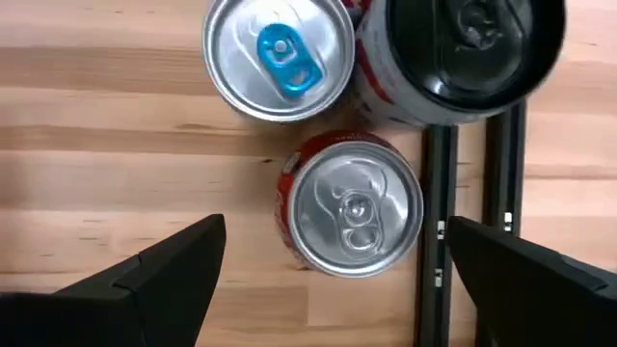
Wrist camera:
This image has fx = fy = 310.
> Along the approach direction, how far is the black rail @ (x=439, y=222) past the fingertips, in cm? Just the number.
11.6
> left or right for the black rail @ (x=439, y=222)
right
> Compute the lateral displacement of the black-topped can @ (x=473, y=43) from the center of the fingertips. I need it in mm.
right by 36
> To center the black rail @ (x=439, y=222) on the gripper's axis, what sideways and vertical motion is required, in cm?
right by 8.5, then down by 6.2
